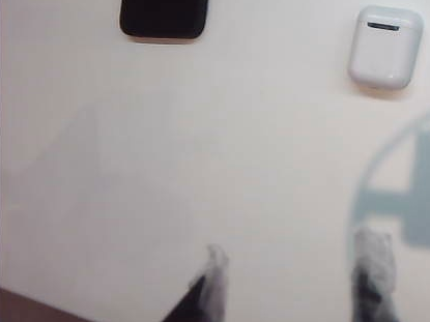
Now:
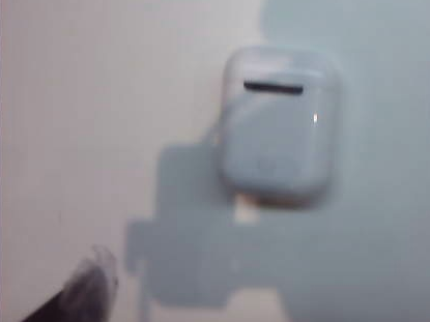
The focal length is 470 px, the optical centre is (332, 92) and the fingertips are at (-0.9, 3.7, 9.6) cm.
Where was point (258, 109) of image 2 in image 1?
[373, 37]
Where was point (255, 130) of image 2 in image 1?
[370, 48]
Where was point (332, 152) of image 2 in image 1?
[411, 66]
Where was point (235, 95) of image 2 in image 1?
[362, 29]
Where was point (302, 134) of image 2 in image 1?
[394, 52]
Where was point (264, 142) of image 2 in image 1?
[374, 55]
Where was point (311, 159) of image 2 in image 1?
[398, 67]
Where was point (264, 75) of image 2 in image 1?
[379, 19]
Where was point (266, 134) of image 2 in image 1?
[376, 50]
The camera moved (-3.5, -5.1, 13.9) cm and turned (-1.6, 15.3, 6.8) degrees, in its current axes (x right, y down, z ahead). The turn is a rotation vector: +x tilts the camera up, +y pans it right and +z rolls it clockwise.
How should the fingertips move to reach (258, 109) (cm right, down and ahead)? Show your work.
Match in image 1: (373, 37)
Lens distortion: small
With the camera's turn undone = (373, 37) rotated by (1.6, -15.3, -6.8) degrees = (239, 26)
Shift in y = 26 − 109 = -83 px
Pixels from centre = 26 − 92 = -66 px
Depth = (focal length × move down − pixels from centre × move ahead) ÷ shift = (470 × (-5.1) − (-66) × 13.9) ÷ (-83) = (-2397 − (-917.4)) ÷ (-83) = -1479.6 ÷ (-83) = 17.8 cm
Right of the camera = (x − centre x) × depth ÷ focal length = (258 − 332) × 17.8 ÷ 470 = -2.8 cm
Down from the camera = (y − centre y) × depth ÷ focal length = (109 − 92) × 17.8 ÷ 470 = 0.6 cm
From the fingertips = (right, down, depth) − fingertips = (-2.8, 0.6, 17.8) − (-0.9, 3.7, 9.6) = (-1.9, -3.1, 8.2) cm
Would closing now pinch that exact spot? no
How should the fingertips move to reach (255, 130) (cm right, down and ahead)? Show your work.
Match in image 1: (370, 48)
Lens distortion: small
With the camera's turn undone = (370, 48) rotated by (1.6, -15.3, -6.8) degrees = (237, 37)
Shift in y = 37 − 130 = -93 px
Pixels from centre = 37 − 92 = -55 px
Depth = (focal length × move down − pixels from centre × move ahead) ÷ shift = (470 × (-5.1) − (-55) × 13.9) ÷ (-93) = (-2397 − (-764.5)) ÷ (-93) = -1632.5 ÷ (-93) = 17.6 cm
Right of the camera = (x − centre x) × depth ÷ focal length = (255 − 332) × 17.6 ÷ 470 = -2.9 cm
Down from the camera = (y − centre y) × depth ÷ focal length = (130 − 92) × 17.6 ÷ 470 = 1.4 cm
From the fingertips = (right, down, depth) − fingertips = (-2.9, 1.4, 17.6) − (-0.9, 3.7, 9.6) = (-2.0, -2.3, 8.0) cm
Would closing now pinch that exact spot? no
